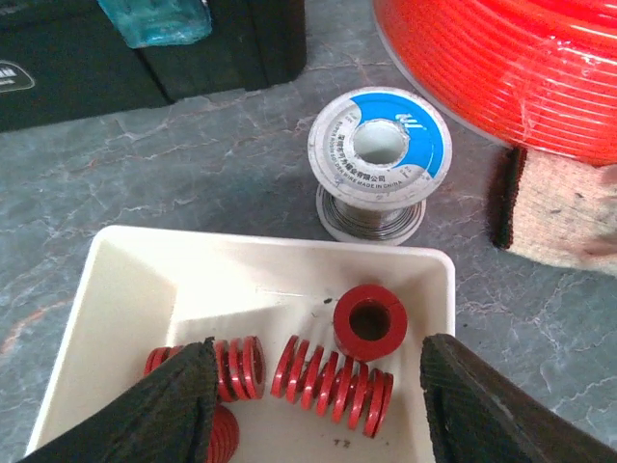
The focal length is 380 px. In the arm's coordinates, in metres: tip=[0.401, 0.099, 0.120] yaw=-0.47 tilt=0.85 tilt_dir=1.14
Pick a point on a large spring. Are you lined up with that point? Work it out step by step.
Large spring: at (362, 393)
Going straight down, the gripper lands at: (320, 368)
Offset right in the image ≈ 0.018 m
Offset up in the image ≈ -0.010 m
Image right, in the arm's axes = (cos(yaw), sin(yaw)) = (cos(-0.47), sin(-0.47)) = (0.892, -0.453)
Image up, in the arm's axes = (-sin(yaw), cos(yaw)) = (0.453, 0.892)
Move = offset right * image right + offset up * image up = 0.018 * (0.892, -0.453) + (-0.010) * (0.453, 0.892) = (0.012, -0.017) m
Target = tip + move = (0.401, 0.099) + (0.012, -0.017) = (0.413, 0.082) m
Distance to move = sqrt(0.012^2 + (-0.017)^2) = 0.021 m
Lined up (within 0.02 m)? 0.021 >= 0.02, so no
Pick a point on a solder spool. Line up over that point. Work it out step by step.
Solder spool: at (380, 144)
Going straight down, the gripper lands at: (320, 368)
Offset right in the image ≈ 0.030 m
Offset up in the image ≈ 0.096 m
Image right, in the arm's axes = (cos(yaw), sin(yaw)) = (cos(-0.47), sin(-0.47)) = (0.892, -0.453)
Image up, in the arm's axes = (-sin(yaw), cos(yaw)) = (0.453, 0.892)
Move = offset right * image right + offset up * image up = 0.030 * (0.892, -0.453) + 0.096 * (0.453, 0.892) = (0.070, 0.072) m
Target = tip + move = (0.401, 0.099) + (0.070, 0.072) = (0.471, 0.171) m
Distance to move = sqrt(0.070^2 + 0.072^2) = 0.100 m
Lined up already (within 0.02 m)? 0.100 >= 0.02, so no
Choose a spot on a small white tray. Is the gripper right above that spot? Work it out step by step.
Small white tray: at (157, 288)
Going straight down, the gripper lands at: (320, 368)
Offset right in the image ≈ -0.084 m
Offset up in the image ≈ 0.039 m
Image right, in the arm's axes = (cos(yaw), sin(yaw)) = (cos(-0.47), sin(-0.47)) = (0.892, -0.453)
Image up, in the arm's axes = (-sin(yaw), cos(yaw)) = (0.453, 0.892)
Move = offset right * image right + offset up * image up = -0.084 * (0.892, -0.453) + 0.039 * (0.453, 0.892) = (-0.057, 0.073) m
Target = tip + move = (0.401, 0.099) + (-0.057, 0.073) = (0.344, 0.172) m
Distance to move = sqrt((-0.057)^2 + 0.073^2) = 0.093 m
Lined up (within 0.02 m)? 0.093 >= 0.02, so no
